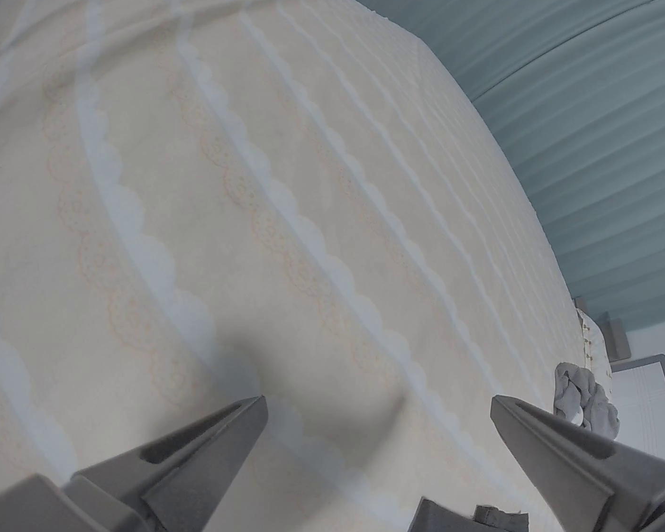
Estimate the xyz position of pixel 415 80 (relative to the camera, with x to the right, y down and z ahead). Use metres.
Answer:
(0.150, -0.373, 0.407)

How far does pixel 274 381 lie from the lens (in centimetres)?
10.6

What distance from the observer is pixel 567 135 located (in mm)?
785

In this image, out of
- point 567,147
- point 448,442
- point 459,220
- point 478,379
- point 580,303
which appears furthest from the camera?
point 580,303

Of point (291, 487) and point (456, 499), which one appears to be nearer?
point (291, 487)

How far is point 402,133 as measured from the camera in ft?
0.874

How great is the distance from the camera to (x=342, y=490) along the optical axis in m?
0.097

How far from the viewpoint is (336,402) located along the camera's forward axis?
0.116m

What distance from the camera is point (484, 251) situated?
28.5 cm

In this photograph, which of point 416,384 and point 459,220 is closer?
point 416,384

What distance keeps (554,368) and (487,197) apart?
371 millimetres

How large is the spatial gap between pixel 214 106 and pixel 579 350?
119.0 cm

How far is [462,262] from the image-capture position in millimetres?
238

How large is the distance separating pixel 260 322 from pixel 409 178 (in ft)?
0.661

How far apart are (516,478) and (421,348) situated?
230mm

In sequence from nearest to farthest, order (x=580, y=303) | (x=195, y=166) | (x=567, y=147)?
(x=195, y=166), (x=567, y=147), (x=580, y=303)

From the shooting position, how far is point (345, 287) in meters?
0.146

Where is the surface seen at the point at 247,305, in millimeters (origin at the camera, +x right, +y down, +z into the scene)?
(-40, 18, 113)

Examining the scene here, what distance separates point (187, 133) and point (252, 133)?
0.041m

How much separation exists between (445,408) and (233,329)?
0.156 metres

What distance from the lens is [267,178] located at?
143mm

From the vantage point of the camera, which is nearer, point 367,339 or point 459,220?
point 367,339

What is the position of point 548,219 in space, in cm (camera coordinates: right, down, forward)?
(115.8, -27.7, 101.7)
